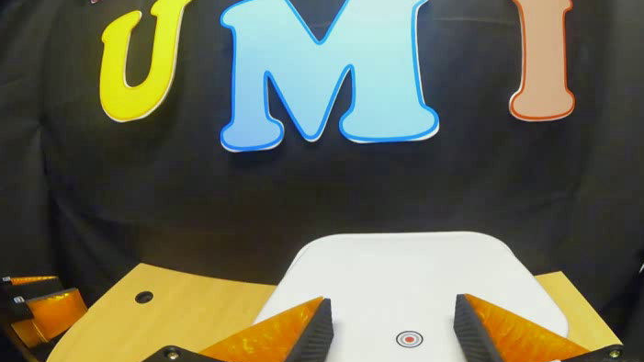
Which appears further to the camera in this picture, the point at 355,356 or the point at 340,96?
the point at 340,96

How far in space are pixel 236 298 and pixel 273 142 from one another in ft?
1.26

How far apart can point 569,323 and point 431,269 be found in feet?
1.37

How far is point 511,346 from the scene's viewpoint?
76 millimetres

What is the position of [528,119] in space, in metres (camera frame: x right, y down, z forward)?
(0.321, -0.112, 0.370)

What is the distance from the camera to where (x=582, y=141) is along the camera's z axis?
36.5 cm

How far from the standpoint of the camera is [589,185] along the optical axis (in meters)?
0.38

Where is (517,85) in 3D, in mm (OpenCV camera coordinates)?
(292, -170, 355)

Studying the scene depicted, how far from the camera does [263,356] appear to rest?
90 mm

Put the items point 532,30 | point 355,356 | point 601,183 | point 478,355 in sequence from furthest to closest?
point 601,183 > point 532,30 > point 355,356 > point 478,355

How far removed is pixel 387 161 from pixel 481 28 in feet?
0.92

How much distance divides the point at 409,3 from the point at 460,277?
41.1 cm

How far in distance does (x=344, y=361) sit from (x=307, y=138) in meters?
0.36

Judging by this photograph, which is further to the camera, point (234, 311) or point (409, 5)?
point (234, 311)

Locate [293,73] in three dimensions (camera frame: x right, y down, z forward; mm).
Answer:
(-48, -178, 406)

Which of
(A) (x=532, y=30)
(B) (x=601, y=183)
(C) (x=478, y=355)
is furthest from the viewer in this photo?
(B) (x=601, y=183)

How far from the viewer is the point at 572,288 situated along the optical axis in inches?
15.70

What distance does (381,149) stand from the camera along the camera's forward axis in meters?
0.42

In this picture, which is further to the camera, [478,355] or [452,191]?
[452,191]

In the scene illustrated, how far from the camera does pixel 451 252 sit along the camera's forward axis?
225 millimetres

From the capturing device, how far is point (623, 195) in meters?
0.35

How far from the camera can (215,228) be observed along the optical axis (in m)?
0.55

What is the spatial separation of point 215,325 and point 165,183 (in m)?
0.33
